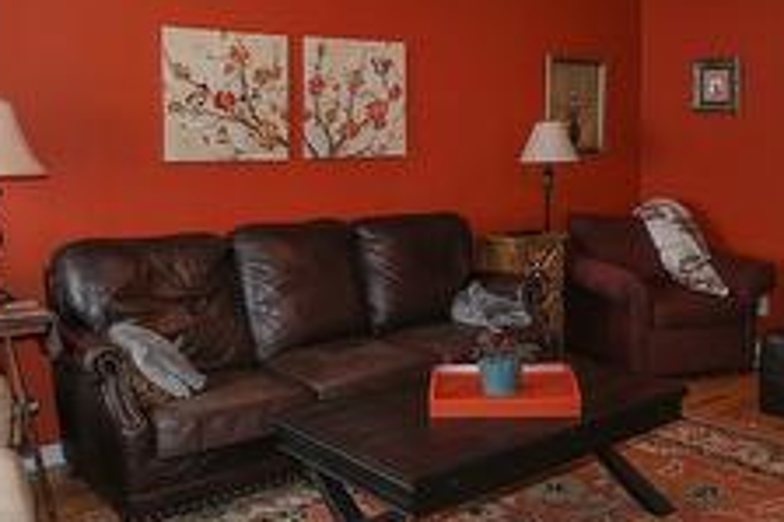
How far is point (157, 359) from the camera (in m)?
3.174
